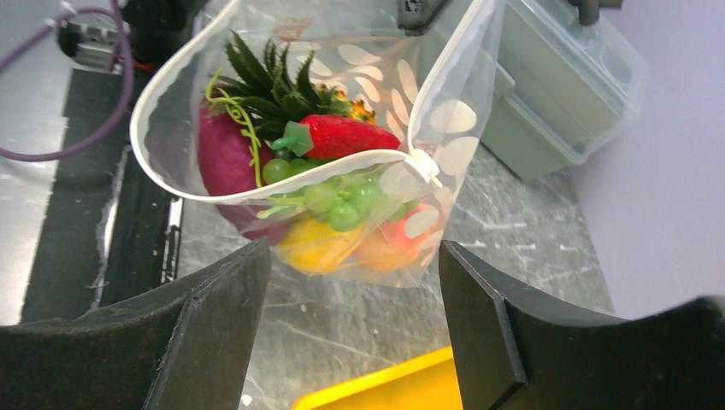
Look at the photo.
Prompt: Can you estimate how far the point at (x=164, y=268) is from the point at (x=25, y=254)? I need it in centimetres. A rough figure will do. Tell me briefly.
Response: About 11 cm apart.

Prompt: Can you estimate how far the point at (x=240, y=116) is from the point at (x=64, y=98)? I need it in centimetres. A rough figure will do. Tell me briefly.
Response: About 33 cm apart.

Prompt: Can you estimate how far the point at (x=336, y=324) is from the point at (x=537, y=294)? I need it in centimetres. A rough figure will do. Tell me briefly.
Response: About 38 cm apart.

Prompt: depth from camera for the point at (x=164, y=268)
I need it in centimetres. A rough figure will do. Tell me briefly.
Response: About 38 cm from the camera.

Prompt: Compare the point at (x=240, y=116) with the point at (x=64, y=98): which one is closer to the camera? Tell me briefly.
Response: The point at (x=240, y=116) is closer to the camera.

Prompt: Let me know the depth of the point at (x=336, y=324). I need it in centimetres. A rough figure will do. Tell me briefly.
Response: I'd say 44 cm.

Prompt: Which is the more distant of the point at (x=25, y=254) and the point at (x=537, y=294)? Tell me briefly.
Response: The point at (x=25, y=254) is the farther one.

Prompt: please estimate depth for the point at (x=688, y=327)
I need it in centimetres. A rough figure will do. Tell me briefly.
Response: About 4 cm.

